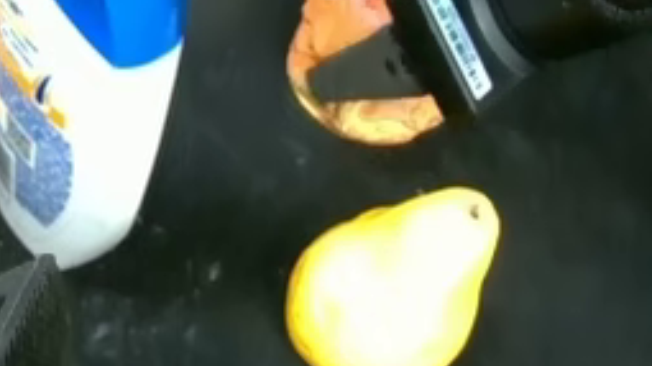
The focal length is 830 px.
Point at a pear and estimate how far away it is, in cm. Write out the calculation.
Pixel: (389, 272)
Opposite edges: (300, 258), (476, 311)
Apparent span = √((476 - 300)² + (311 - 258)²) = 184 px
Physical span ≈ 6.5 cm
Distance = focal length · physical span / apparent span = 830 · 6.5 / 184 = 29.3 cm
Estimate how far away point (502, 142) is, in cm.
39.3
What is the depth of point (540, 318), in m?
0.362
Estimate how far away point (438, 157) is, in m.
0.376
